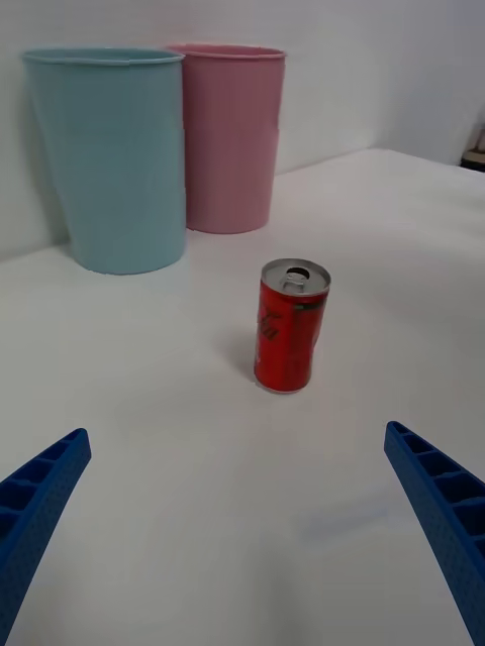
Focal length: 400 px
[request] Planning a pinch grasp: is the can narrower than the 1 in finger gap? True or false?
[reply] False
[request] Give me a length estimate for the can.
[reply] About 4.4 in
[request] When you look at this picture and think about how far things are from the camera, which would you say is nearer, the light blue bin or the can?
[reply] The can
[request] How far off is the light blue bin at column 110, row 163 from the can at column 292, row 326?
[reply] About 10.4 in
